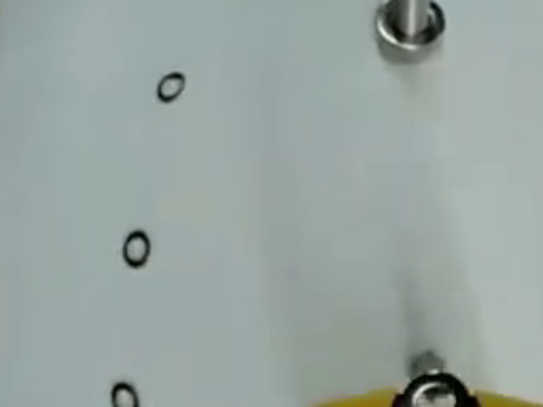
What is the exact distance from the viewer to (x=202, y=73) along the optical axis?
24.8 cm

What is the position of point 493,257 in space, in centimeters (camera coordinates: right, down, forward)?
(9.7, 2.5, 18.2)

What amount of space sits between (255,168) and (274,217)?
27mm

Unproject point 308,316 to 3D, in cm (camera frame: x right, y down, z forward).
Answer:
(1.5, 5.0, 19.7)

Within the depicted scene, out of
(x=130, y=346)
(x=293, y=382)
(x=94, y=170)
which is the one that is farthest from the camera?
(x=94, y=170)

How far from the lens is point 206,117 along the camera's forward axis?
0.239m

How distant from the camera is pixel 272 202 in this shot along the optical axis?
8.50 inches

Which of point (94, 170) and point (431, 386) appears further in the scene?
point (94, 170)

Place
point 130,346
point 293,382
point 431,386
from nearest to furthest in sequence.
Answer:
1. point 431,386
2. point 293,382
3. point 130,346

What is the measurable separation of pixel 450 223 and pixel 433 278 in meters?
0.027

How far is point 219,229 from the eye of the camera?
0.220m

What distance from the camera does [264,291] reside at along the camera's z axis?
206mm

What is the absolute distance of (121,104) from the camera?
0.846 ft

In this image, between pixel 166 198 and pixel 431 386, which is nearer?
pixel 431 386

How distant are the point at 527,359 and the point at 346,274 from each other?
0.090m

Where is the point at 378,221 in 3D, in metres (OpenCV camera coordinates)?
(0.048, 0.008, 0.200)

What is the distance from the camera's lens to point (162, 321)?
0.708ft

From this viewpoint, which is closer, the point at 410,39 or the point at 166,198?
the point at 410,39

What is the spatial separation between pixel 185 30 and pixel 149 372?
0.629 feet

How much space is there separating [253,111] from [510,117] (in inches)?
5.16

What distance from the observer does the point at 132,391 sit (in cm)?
21.1

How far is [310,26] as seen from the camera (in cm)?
23.9

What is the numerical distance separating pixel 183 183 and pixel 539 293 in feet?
0.595
